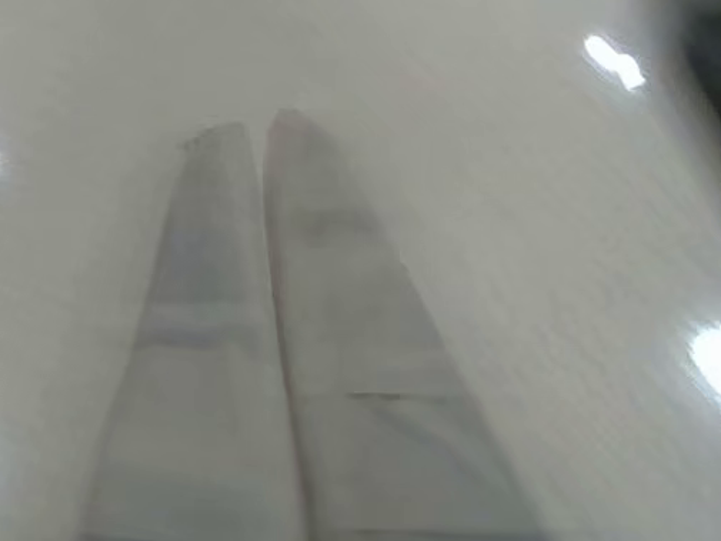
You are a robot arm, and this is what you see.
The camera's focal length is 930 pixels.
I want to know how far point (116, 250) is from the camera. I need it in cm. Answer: Approx. 33.0cm
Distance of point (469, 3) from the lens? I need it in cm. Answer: Approx. 38.5cm
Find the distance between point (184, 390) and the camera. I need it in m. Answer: Approx. 0.301m
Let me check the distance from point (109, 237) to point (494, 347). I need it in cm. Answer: Approx. 14.0cm
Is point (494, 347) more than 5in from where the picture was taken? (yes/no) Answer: Yes
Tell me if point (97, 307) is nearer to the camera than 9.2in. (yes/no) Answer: No
